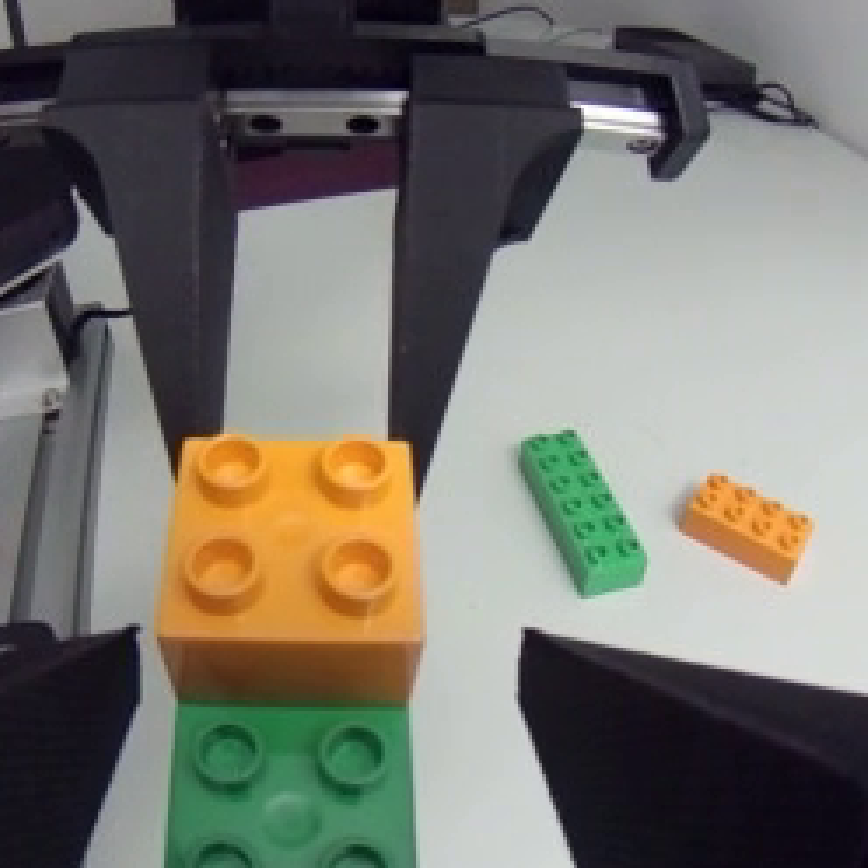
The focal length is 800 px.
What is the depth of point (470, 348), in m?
0.516
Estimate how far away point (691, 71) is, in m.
0.147
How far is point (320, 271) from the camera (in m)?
0.612
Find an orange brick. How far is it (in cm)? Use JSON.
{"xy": [288, 621], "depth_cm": 10.1}
